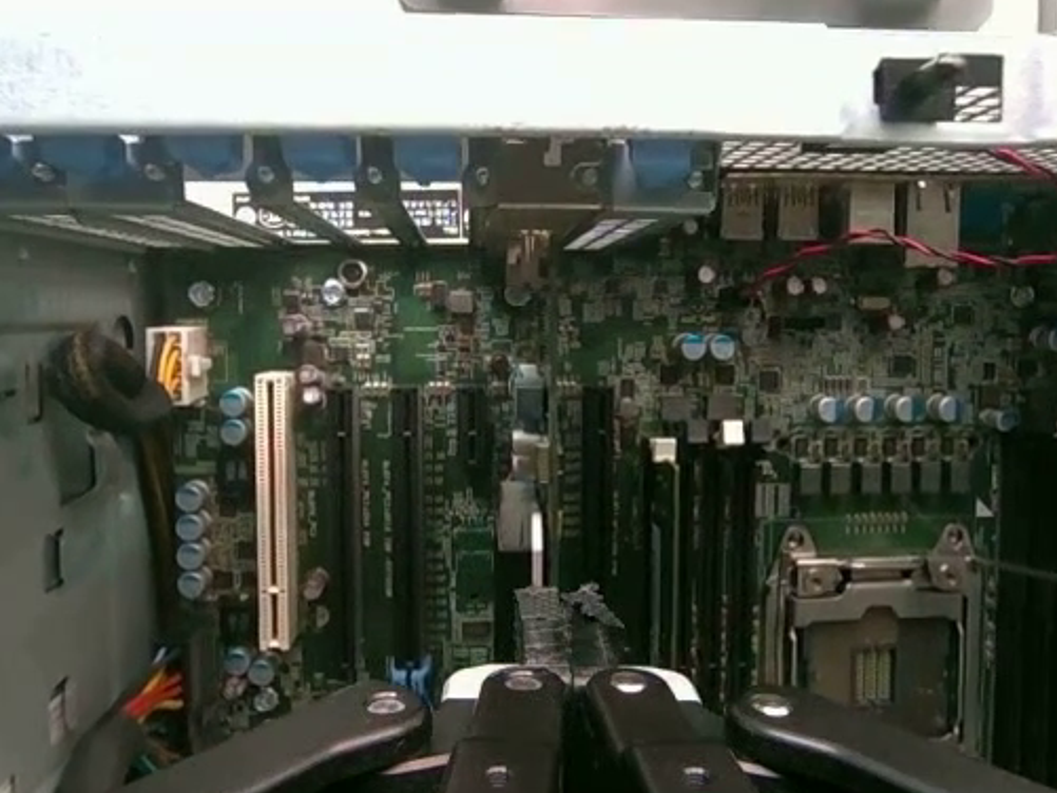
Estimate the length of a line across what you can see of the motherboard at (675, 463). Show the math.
Physical span ~ 27.2 cm
Endpoints: (175, 449), (996, 472)
Span in pixels = sqrt((996 - 175)**2 + (472 - 449)**2) = 821 px
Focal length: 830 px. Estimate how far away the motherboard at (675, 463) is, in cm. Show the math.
Distance = focal length * physical span / span in pixels = 830 * 27.2 / 821 = 27.5 cm
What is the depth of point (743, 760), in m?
0.094
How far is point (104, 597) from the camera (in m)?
0.231
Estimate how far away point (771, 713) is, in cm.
9.9
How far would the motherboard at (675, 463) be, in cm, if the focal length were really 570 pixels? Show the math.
Distance = focal length * physical span / span in pixels = 570 * 27.2 / 821 = 18.9 cm
